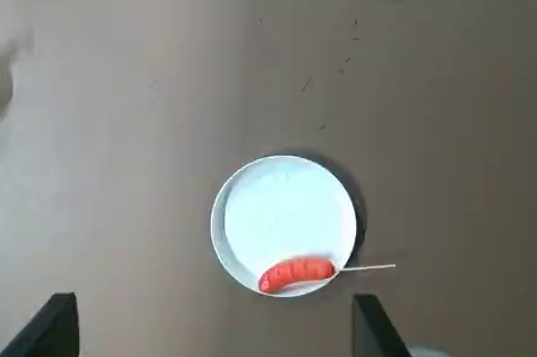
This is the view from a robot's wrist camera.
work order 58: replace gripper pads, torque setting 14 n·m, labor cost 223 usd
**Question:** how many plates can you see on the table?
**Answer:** one

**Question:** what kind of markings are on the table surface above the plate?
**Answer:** there are a few small dark specks and short marks scattered on it.

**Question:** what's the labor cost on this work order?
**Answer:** 223 usd

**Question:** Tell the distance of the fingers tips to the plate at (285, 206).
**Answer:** 449 mm

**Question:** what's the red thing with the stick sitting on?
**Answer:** a white plate

